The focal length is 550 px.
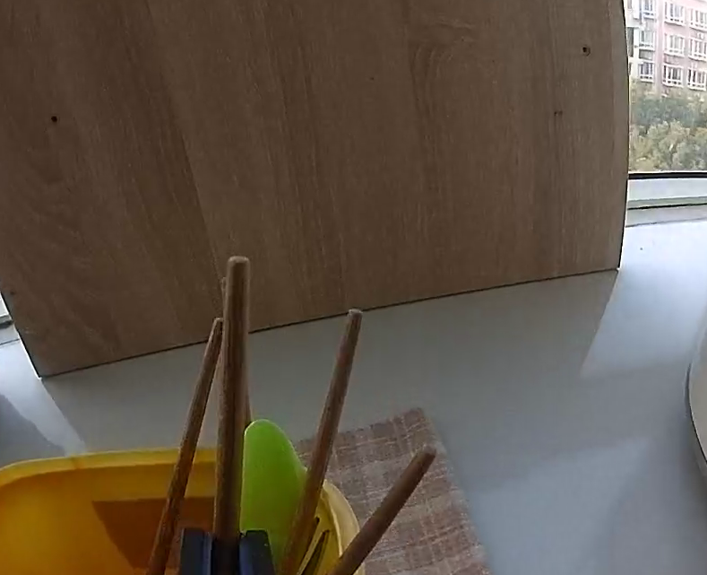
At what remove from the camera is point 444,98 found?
1.307 feet

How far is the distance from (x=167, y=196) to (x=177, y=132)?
4.9 cm

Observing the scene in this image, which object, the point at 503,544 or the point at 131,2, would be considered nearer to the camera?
the point at 503,544

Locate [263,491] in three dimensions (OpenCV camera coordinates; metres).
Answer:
(-0.025, 0.059, 0.151)

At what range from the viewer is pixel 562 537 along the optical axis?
282mm

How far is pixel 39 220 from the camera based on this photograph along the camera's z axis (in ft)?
1.17

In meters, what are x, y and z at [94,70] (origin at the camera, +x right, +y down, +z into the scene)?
(-0.163, -0.156, 0.325)

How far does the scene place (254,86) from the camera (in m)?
0.36

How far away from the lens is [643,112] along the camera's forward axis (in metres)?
0.59

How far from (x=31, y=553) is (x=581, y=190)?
0.48m

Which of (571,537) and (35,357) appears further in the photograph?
(35,357)

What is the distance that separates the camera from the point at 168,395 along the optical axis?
38.8 cm

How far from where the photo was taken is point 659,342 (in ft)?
1.38

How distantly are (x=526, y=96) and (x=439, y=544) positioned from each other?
33.4cm

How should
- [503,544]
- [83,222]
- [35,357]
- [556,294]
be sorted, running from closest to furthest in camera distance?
[503,544]
[83,222]
[35,357]
[556,294]

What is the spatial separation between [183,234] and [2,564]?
0.913 feet

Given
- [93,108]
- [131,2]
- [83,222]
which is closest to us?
[131,2]

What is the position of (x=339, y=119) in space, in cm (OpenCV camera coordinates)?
(-0.6, -12.1, 38.6)

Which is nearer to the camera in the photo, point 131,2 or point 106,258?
point 131,2

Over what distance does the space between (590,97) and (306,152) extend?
0.821 feet

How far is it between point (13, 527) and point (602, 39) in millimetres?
520

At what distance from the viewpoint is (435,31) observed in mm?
374

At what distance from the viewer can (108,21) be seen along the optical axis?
314 millimetres
